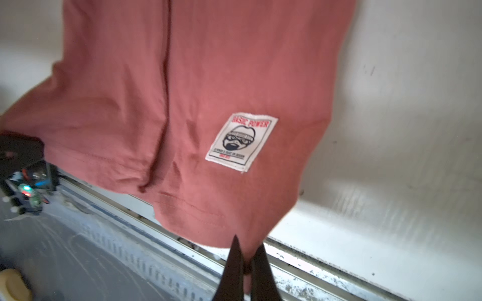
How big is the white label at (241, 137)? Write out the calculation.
Physical span ≈ 3.9 cm
Edges: (226, 166), (254, 115)
Span in pixels = sqrt((254 - 226)^2 + (166 - 115)^2) = 58 px
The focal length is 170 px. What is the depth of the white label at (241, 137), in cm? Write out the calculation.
Distance = focal length * physical span / span in pixels = 170 * 3.9 / 58 = 11.4 cm
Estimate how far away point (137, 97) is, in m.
0.151
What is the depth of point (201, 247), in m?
0.178
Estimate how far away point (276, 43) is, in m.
0.107
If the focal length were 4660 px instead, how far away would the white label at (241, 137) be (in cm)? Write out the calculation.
Distance = focal length * physical span / span in pixels = 4660 * 3.9 / 58 = 313.3 cm
